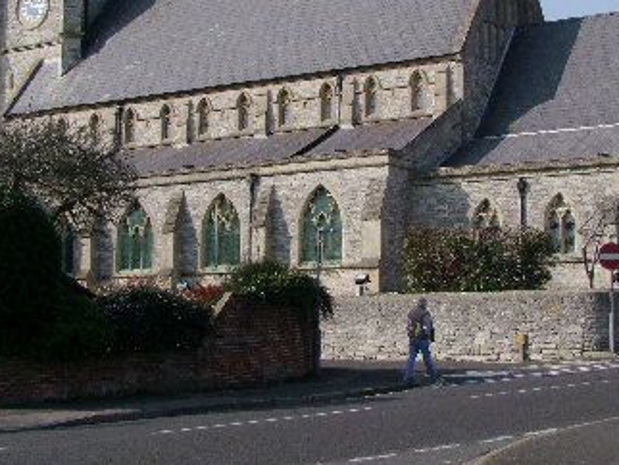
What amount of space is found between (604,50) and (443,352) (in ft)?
64.1

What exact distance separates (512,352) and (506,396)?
9.74 meters

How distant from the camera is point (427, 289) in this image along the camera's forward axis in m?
36.1

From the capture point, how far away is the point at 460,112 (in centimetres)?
4451

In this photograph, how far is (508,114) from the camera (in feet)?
148

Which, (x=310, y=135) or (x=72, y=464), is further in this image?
(x=310, y=135)

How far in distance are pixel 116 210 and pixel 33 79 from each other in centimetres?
1251

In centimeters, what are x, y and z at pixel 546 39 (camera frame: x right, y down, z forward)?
(930, -755, 4816)

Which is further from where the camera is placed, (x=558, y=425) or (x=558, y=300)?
(x=558, y=300)

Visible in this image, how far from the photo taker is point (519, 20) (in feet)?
163

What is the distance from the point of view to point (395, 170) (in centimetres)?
4158

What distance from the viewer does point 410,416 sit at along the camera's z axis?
697 inches

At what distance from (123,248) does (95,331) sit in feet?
93.2

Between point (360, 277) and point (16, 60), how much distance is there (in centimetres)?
2677

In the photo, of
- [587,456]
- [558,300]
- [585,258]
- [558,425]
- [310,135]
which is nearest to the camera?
[587,456]

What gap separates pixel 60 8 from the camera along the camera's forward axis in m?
57.8

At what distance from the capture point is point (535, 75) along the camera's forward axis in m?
46.5

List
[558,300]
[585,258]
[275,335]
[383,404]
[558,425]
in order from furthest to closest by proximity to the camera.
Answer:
1. [585,258]
2. [558,300]
3. [275,335]
4. [383,404]
5. [558,425]

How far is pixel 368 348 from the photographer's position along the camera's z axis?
31800 millimetres

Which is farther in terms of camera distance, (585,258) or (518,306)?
(585,258)

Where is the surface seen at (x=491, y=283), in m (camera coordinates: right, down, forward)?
(5.09, 1.43, 34.93)

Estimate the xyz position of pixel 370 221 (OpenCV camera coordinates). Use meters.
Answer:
(1.99, -0.35, 40.95)

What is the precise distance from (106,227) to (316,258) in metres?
10.5
